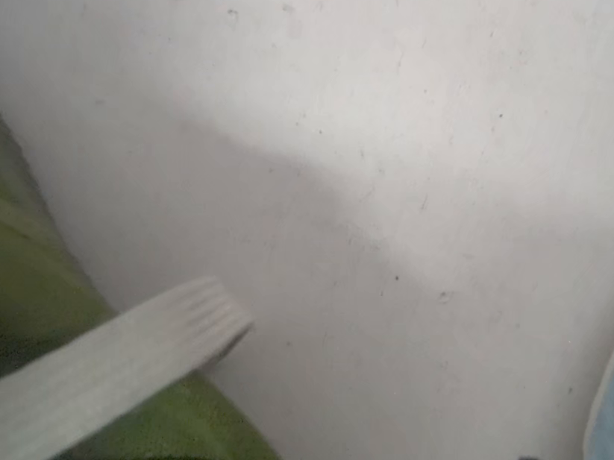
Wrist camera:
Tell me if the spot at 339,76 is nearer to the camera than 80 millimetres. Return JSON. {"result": false}
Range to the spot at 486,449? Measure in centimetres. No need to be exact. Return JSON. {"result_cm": 12}
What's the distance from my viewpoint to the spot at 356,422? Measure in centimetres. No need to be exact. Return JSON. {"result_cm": 12}
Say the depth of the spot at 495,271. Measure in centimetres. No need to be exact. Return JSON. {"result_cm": 12}
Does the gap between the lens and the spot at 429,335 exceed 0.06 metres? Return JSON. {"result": true}
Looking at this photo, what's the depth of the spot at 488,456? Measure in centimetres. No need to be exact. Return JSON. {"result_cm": 12}
